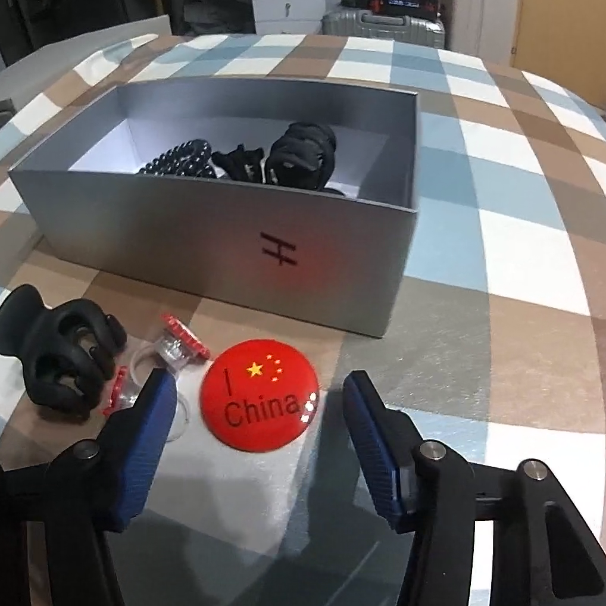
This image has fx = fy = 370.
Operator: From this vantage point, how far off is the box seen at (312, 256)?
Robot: 11.8 cm
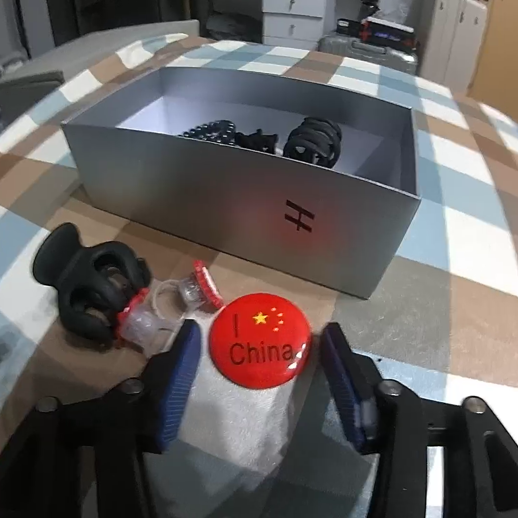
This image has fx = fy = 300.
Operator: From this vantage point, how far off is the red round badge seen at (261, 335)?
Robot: 11.9 cm
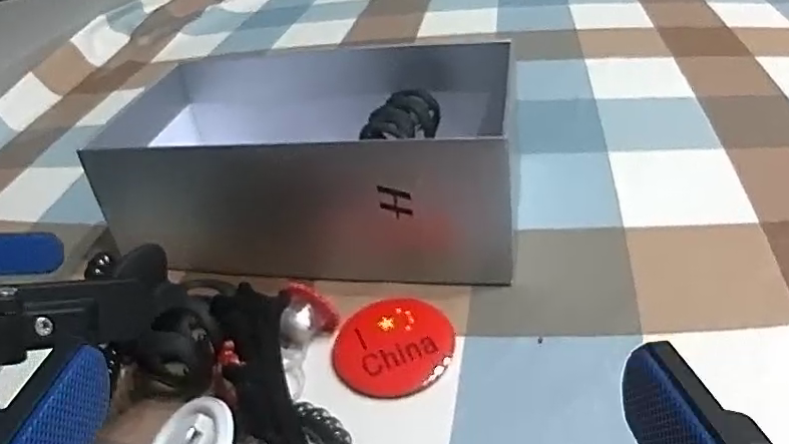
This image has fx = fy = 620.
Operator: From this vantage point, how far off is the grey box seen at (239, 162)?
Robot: 23.0 cm
